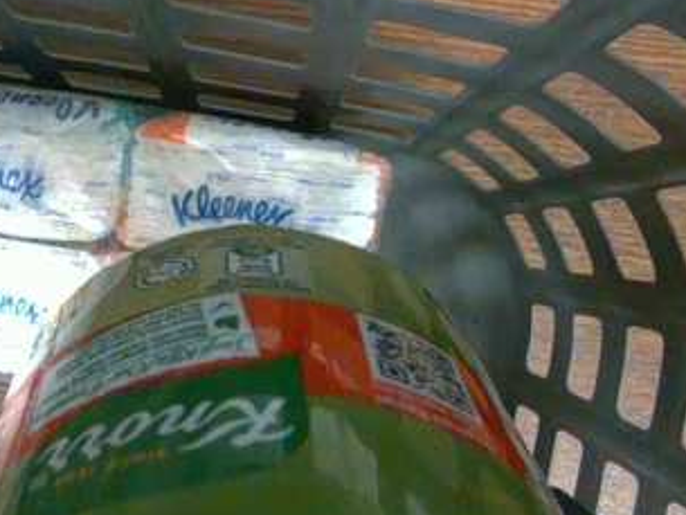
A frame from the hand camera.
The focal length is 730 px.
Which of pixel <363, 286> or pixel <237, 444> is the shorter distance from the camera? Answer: Comparing how far pixel <363, 286> and pixel <237, 444> are from the camera, the nearer is pixel <237, 444>.
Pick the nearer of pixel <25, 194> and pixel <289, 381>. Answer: Comparing how far pixel <25, 194> and pixel <289, 381> are from the camera, the nearer is pixel <289, 381>.
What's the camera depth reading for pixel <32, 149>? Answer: The depth at pixel <32, 149> is 147 millimetres.
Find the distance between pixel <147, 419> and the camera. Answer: The depth of pixel <147, 419> is 63 millimetres.
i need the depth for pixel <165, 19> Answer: The picture puts pixel <165, 19> at a depth of 133 millimetres.
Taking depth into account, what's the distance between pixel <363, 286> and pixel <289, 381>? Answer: Going straight from pixel <363, 286> to pixel <289, 381> covers 22 millimetres.
